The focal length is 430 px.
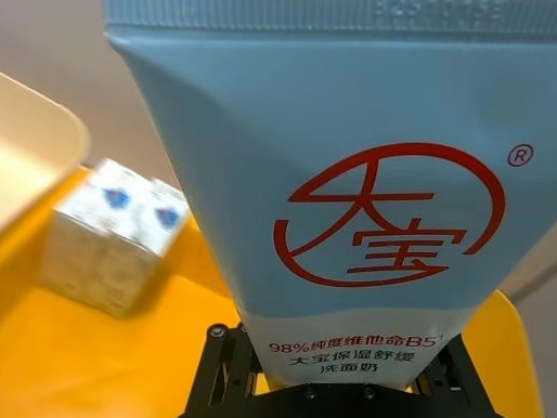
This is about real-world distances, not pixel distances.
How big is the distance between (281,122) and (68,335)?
0.331 metres

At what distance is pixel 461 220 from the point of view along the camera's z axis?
0.218ft

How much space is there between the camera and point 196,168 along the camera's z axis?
62 millimetres

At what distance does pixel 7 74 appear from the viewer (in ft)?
1.321

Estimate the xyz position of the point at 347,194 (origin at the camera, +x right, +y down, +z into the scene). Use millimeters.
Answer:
(10, -2, 63)

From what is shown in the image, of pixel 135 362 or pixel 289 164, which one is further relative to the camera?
pixel 135 362

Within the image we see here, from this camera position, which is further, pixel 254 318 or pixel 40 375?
pixel 40 375

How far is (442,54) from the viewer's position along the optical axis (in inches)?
1.87

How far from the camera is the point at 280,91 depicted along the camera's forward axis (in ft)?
0.168

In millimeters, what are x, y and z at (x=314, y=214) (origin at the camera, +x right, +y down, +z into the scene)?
(6, 1, 66)

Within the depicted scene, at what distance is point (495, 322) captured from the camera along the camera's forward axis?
1.207 ft

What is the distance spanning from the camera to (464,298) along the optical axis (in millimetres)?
84

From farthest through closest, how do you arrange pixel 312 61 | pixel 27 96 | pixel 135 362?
pixel 27 96 → pixel 135 362 → pixel 312 61

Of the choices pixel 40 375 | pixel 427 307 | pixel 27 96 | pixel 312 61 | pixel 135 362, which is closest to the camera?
pixel 312 61

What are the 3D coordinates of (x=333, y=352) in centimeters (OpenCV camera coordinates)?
(1.4, 3.6, 10.6)

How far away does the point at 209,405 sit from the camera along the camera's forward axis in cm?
12.3

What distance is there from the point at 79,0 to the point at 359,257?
355mm

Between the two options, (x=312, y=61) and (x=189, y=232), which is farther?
(x=189, y=232)

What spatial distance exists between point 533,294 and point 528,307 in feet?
0.054

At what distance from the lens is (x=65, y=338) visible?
32.3 centimetres

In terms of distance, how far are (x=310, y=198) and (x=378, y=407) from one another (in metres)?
0.080

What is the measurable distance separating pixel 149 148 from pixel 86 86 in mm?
75

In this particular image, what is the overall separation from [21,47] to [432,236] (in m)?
0.427
